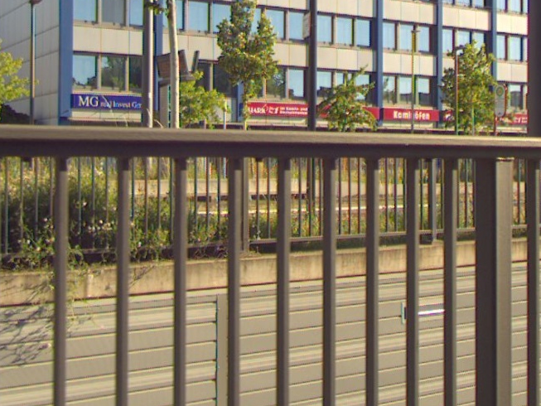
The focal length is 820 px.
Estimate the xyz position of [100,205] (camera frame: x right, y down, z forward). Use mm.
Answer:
(-1542, 23, 7307)

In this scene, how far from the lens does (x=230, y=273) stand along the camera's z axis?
7.71 meters

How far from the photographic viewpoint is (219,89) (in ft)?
135

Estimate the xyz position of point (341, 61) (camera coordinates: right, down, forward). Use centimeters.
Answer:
(439, -843, 5055)

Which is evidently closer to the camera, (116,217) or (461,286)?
(116,217)

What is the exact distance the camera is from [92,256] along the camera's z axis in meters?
7.25

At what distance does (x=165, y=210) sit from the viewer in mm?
7714

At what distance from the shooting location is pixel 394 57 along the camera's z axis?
52.8m

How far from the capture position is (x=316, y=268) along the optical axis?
8.26m

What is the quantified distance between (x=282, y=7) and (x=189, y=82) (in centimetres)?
1164

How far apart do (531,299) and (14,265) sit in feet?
20.4

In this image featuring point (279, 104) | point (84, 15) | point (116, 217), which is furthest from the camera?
point (279, 104)

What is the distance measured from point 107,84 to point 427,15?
23.2 m

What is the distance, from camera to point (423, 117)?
179ft

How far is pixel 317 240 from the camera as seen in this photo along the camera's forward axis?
29.3ft

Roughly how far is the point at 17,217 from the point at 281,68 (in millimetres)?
42163

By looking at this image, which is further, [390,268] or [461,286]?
[461,286]

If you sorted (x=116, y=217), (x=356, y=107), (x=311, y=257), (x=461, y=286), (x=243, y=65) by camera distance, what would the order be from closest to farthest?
(x=116, y=217)
(x=311, y=257)
(x=461, y=286)
(x=243, y=65)
(x=356, y=107)

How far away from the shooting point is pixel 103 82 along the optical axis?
42.4 metres

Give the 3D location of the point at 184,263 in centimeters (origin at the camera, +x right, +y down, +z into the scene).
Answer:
(-79, 53, 744)

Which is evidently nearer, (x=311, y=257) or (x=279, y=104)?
(x=311, y=257)

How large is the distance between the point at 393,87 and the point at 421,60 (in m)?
2.86

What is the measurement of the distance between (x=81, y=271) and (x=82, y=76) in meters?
44.3
